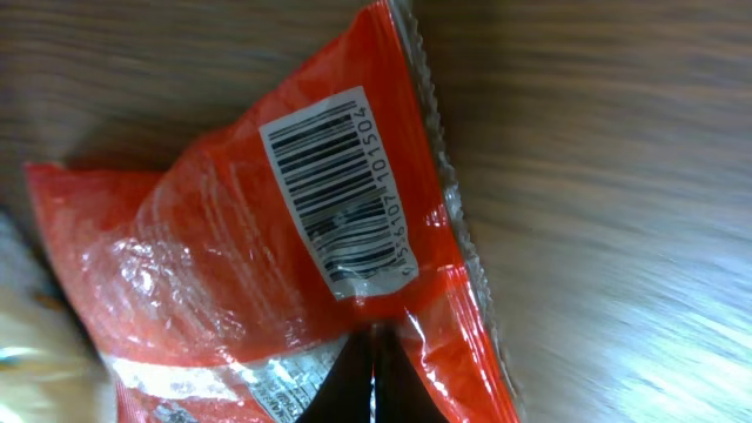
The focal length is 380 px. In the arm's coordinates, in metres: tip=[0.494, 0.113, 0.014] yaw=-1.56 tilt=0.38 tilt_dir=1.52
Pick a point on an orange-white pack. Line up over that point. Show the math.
Orange-white pack: at (230, 257)
Where the gripper would land: (400, 300)
Offset right in the picture ~ -0.041 m
Offset up in the picture ~ 0.017 m
Picture right, in the arm's axes = (cos(yaw), sin(yaw)) = (cos(-1.56), sin(-1.56)) = (0.011, -1.000)
Picture up, in the arm's axes = (-sin(yaw), cos(yaw)) = (1.000, 0.011)
Move = offset right * picture right + offset up * picture up = -0.041 * (0.011, -1.000) + 0.017 * (1.000, 0.011) = (0.017, 0.041) m
New position = tip + move = (0.494, 0.113) + (0.017, 0.041) = (0.511, 0.154) m
Length of the move = sqrt(0.017**2 + 0.041**2) = 0.044 m
Lined up before moving (within 0.02 m)? 0.044 >= 0.02, so no
